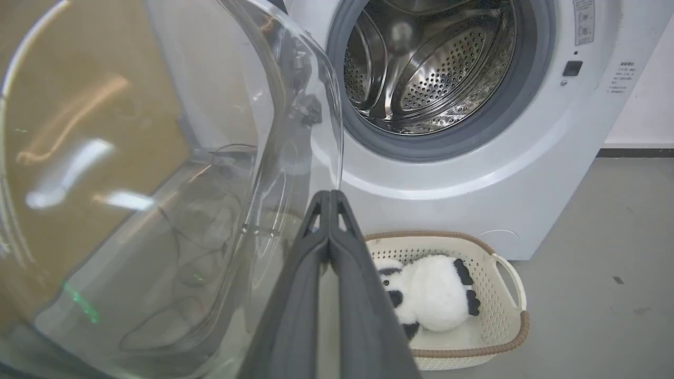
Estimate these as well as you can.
Prompt: Need depth of the spot at pixel (483, 122) from the camera. (in cm) Just the number.
Response: 44.2

Prompt: Need depth of the spot at pixel (393, 180) from the camera. (in cm) Just the number.
Response: 51.7

Prompt: Need depth of the spot at pixel (449, 327) from the camera. (in cm) Just the number.
Response: 48.2

Prompt: Need depth of the spot at pixel (528, 31) from the camera. (in cm) Just the number.
Response: 35.2

Prompt: Need depth of the spot at pixel (515, 103) from the camera. (in cm) Just the number.
Response: 40.6

Prompt: Need depth of the spot at pixel (601, 266) from the camera. (in cm) Just the number.
Response: 61.2

Prompt: Camera distance of the spot at pixel (413, 106)? (in cm) Just the number.
Response: 76.4

Prompt: What distance is there between the spot at pixel (449, 327) and the spot at pixel (528, 31)? (in cm) Just the number.
Response: 51.2

